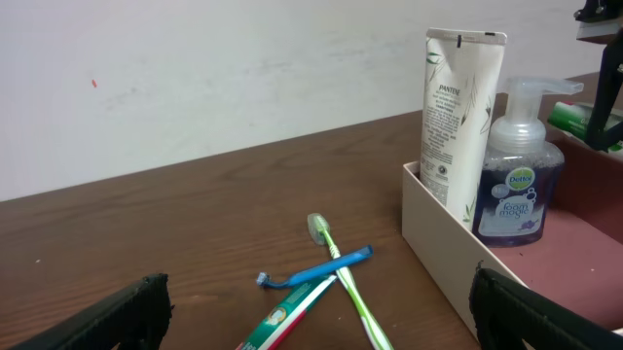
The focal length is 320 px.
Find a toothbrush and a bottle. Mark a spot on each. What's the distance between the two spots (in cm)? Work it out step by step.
Toothbrush: at (353, 258), depth ≈ 31.5 cm
Bottle: at (524, 160), depth ≈ 27.4 cm
Difference in the image plane ≈ 17.3 cm
Depth difference = 31.5 - 27.4 = 4.1 cm
Total distance = √(difference in the image plane² + depth difference²) = √(17.3² + 4.1²) = 17.8 cm
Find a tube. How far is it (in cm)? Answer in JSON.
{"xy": [463, 52], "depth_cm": 22.4}
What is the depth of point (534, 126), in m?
0.267
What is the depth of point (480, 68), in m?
0.213
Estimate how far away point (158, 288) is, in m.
0.088
